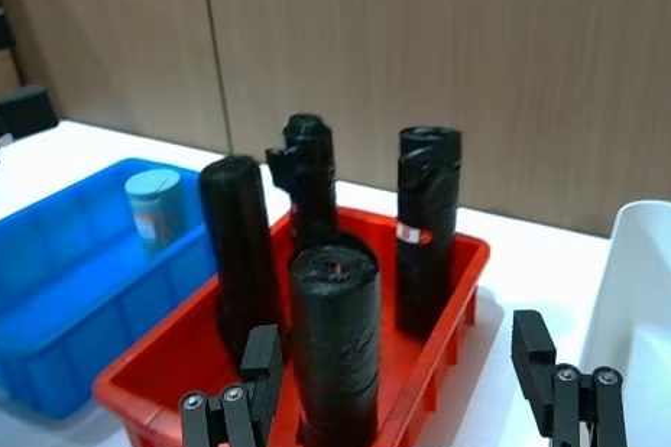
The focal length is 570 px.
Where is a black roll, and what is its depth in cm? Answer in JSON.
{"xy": [333, 278], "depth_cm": 26.5}
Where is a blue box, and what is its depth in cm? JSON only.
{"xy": [36, 300], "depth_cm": 49.8}
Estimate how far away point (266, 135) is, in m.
0.725
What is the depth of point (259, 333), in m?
0.154
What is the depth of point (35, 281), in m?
0.516
